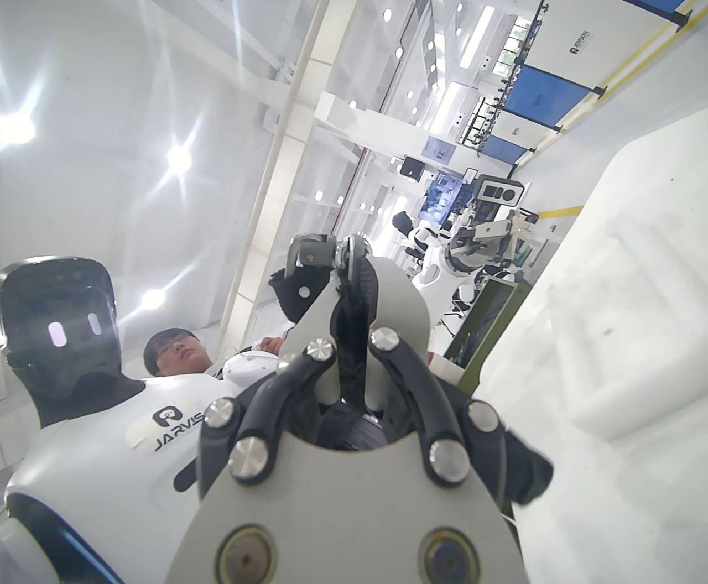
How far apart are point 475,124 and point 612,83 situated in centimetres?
323.4

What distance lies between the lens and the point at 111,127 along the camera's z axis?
263.0 cm

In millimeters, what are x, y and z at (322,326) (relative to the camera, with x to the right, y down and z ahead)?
(-12, 17, 100)

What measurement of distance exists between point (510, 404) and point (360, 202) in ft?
20.679

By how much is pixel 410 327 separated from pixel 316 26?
5497mm

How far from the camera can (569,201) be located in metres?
2.460

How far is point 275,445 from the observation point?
6.2cm

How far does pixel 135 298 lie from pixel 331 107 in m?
4.114

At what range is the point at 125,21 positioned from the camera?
225.8 centimetres

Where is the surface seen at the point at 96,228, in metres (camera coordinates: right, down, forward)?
(-3.011, -0.634, 2.926)

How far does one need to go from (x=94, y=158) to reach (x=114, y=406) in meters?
3.659

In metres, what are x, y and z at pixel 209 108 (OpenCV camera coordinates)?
(-1.927, -2.333, 3.414)

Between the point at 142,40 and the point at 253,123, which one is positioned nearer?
the point at 142,40

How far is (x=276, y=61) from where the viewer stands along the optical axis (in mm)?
3891

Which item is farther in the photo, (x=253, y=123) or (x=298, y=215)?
(x=298, y=215)

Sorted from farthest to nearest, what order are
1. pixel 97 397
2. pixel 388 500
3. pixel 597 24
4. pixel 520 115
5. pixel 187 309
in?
1. pixel 187 309
2. pixel 520 115
3. pixel 597 24
4. pixel 97 397
5. pixel 388 500

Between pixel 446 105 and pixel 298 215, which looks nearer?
pixel 298 215

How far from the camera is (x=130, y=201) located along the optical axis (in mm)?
3123

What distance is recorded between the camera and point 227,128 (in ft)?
12.294

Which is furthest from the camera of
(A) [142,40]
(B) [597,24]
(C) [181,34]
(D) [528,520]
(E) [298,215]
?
(E) [298,215]

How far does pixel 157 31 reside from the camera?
8.311 feet

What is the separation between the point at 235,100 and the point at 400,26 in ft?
12.532

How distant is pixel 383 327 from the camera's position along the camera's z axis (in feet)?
0.323
